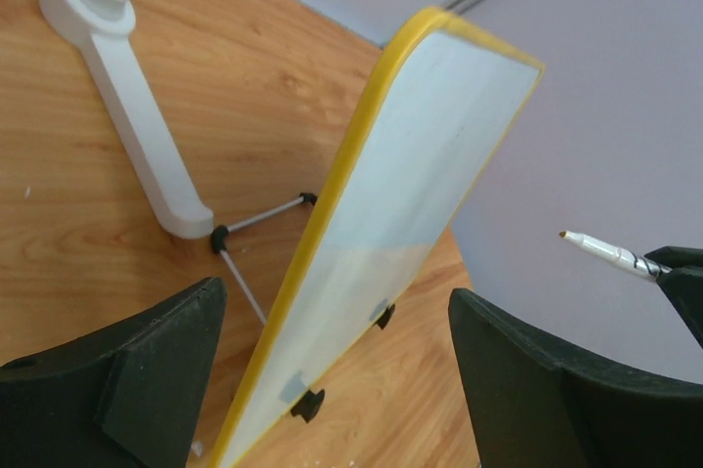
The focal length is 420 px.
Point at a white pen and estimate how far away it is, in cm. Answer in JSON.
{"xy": [617, 255], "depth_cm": 20.3}
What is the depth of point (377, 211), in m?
0.193
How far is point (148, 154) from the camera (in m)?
0.299
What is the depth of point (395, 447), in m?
0.442
